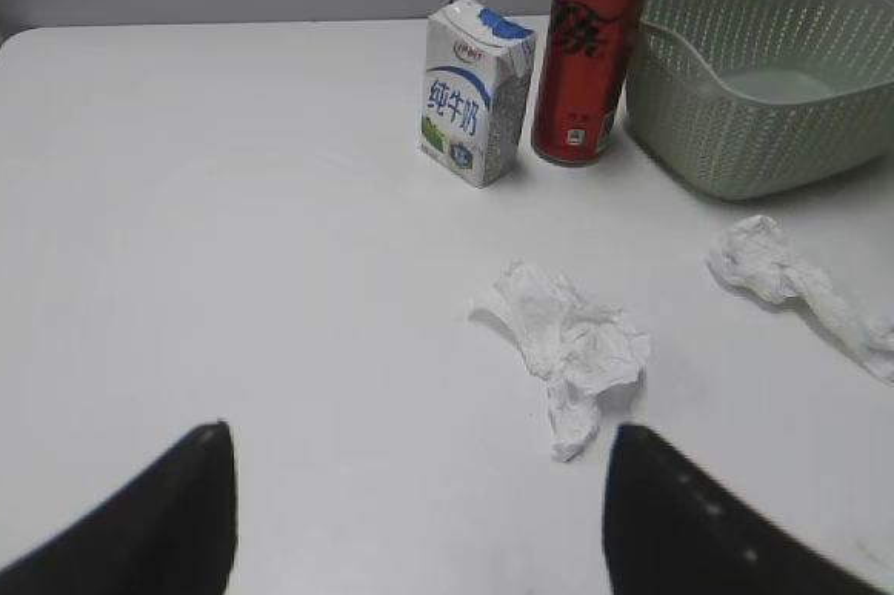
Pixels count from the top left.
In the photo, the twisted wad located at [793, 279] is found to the right of the gripper.
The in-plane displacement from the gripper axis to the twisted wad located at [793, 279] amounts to 22.6 centimeters right and 8.4 centimeters down.
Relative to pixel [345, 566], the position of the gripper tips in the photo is higher.
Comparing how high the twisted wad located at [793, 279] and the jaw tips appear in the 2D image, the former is higher.
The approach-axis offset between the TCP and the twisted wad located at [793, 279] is 32.5 centimeters.
